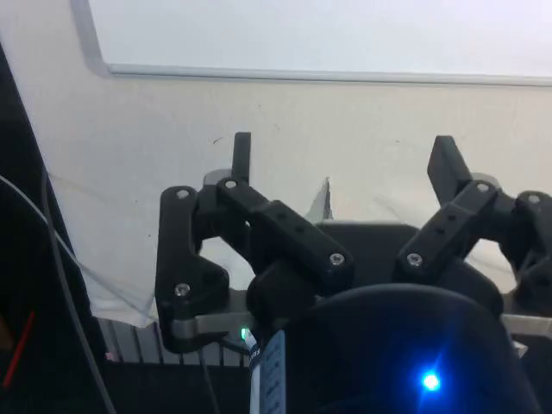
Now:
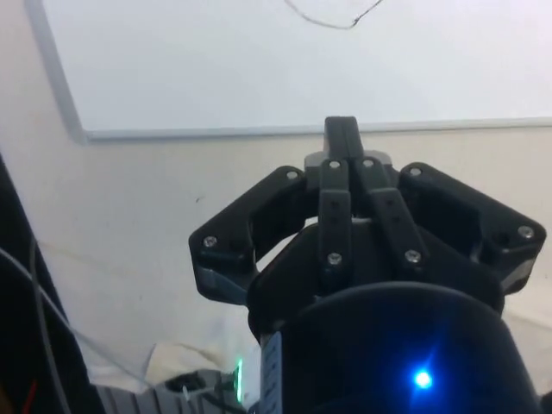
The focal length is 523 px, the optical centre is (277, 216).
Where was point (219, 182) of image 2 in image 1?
[238, 124]
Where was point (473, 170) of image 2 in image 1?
[493, 125]
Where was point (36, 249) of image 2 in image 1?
[47, 184]
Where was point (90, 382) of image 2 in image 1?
[93, 315]
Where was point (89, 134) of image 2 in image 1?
[109, 68]
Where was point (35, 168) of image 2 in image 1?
[51, 99]
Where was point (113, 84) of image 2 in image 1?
[138, 16]
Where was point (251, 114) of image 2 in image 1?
[277, 55]
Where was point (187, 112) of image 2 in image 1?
[212, 49]
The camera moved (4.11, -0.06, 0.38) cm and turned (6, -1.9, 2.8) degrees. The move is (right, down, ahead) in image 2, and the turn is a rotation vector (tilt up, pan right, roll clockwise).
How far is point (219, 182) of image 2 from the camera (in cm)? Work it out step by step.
In image 1: (238, 124)
Lens distortion: small
With the camera's turn undone = (238, 124) rotated by (-6, 1.9, -2.8) degrees = (253, 181)
Shift in x = 253 - 219 = 34 px
Pixels from centre = 253 - 277 = -24 px
Depth = (focal length * move right - pixels from centre * move ahead) / shift = (523 * 4.11 - (-24) * 0.38) / 34 = (2149.53 - (-9.12)) / 34 = 2158.65 / 34 = 63.5 cm
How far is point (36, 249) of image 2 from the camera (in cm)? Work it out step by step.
In image 1: (47, 184)
Lens distortion: small
With the camera's turn undone = (47, 184) rotated by (-6, 1.9, -2.8) degrees = (67, 250)
Shift in x = 67 - 36 = 31 px
Pixels from centre = 67 - 277 = -210 px
Depth = (focal length * move right - pixels from centre * move ahead) / shift = (523 * 4.11 - (-210) * 0.38) / 31 = (2149.53 - (-79.8)) / 31 = 2229.33 / 31 = 71.9 cm
